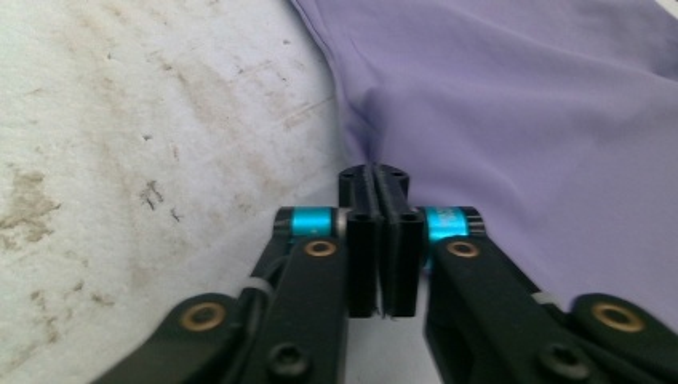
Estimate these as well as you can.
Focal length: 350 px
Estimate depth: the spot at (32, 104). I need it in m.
0.107 meters.
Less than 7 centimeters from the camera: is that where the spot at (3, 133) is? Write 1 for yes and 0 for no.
0
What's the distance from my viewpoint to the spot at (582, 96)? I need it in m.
0.167 meters.
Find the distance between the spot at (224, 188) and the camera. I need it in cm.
10.9 centimeters.
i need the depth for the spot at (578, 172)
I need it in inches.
5.5 inches.
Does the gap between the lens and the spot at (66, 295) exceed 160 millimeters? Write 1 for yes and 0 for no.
0
